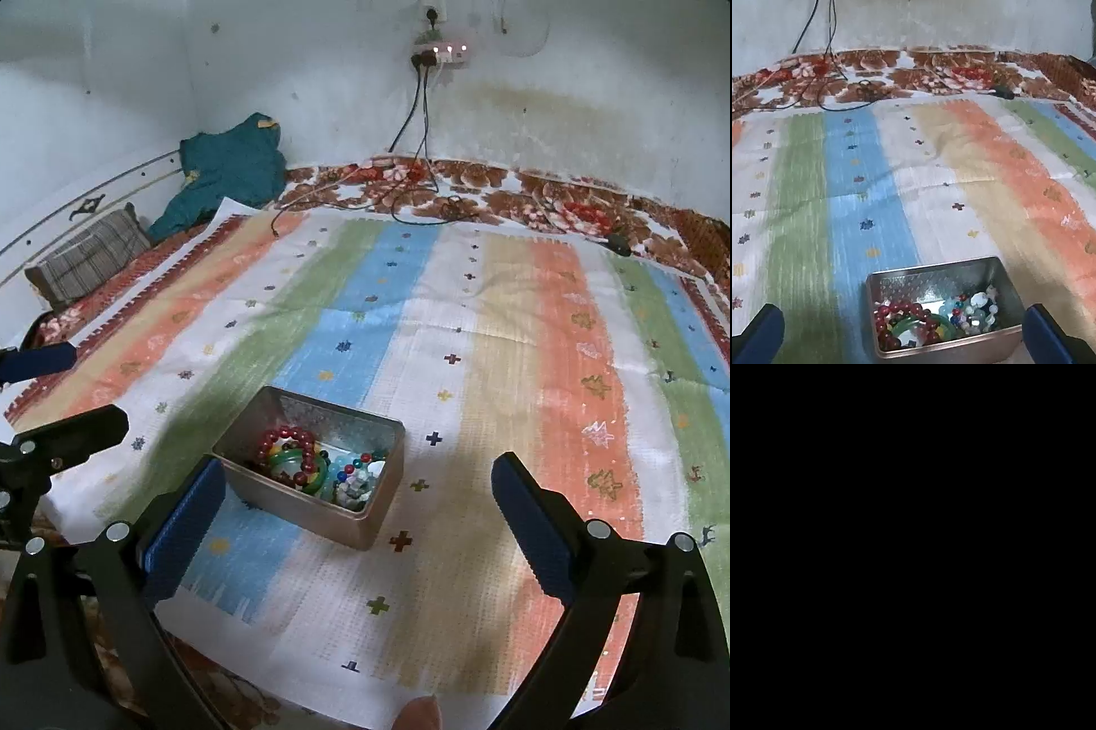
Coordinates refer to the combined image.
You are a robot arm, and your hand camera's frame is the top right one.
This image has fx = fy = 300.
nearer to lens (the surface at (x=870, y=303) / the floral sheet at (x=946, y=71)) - The surface at (x=870, y=303).
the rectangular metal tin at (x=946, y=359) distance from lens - 0.229 meters.
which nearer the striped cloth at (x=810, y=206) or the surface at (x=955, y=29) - The striped cloth at (x=810, y=206).
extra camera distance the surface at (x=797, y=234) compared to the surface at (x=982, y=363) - 0.150 meters.
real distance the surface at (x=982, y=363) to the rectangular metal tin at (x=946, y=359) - 0.049 meters.
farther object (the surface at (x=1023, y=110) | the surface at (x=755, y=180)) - The surface at (x=1023, y=110).
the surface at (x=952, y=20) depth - 1.045 meters.
